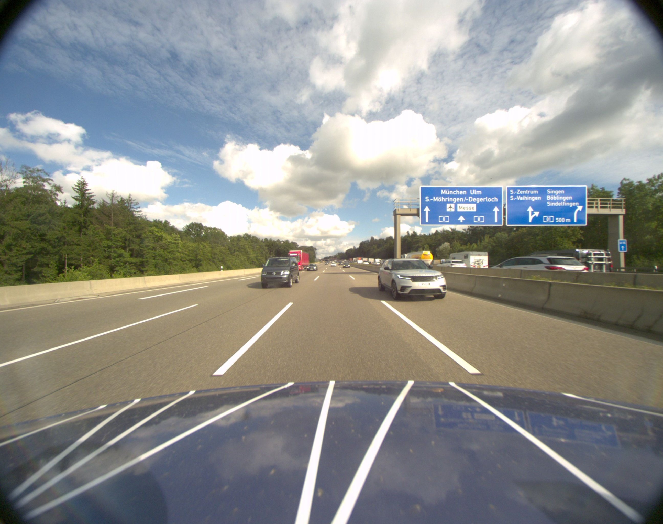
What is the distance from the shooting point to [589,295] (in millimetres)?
5702

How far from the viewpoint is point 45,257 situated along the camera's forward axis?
35.8 meters

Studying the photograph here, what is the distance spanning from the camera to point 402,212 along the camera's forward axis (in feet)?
83.3

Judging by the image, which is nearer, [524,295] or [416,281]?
[524,295]

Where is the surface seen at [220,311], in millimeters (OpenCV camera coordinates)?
(-4032, 1686, 8354)

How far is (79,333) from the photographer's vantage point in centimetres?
610

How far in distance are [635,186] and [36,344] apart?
5296cm

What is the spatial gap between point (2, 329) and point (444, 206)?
2955 centimetres

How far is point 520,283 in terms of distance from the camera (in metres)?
7.86

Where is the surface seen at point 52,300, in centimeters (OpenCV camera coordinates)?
(-1327, 170, 1102)

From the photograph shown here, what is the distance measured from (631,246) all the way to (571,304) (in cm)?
3986

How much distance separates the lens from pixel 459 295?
421 inches

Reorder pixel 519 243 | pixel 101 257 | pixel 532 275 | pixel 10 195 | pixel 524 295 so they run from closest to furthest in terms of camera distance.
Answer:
pixel 524 295 → pixel 532 275 → pixel 10 195 → pixel 101 257 → pixel 519 243

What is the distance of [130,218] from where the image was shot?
4699 cm

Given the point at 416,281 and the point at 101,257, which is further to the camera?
the point at 101,257

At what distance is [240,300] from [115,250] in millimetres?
47649

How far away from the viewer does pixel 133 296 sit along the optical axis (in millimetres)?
13194

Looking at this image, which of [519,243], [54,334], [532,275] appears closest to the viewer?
[54,334]

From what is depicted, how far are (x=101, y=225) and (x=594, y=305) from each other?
67029 millimetres

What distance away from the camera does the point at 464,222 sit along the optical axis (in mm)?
25159

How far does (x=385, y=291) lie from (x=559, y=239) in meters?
44.0

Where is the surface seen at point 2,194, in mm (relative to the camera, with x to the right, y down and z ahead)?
(-39472, -8387, 27825)

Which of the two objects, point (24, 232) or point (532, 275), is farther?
point (24, 232)
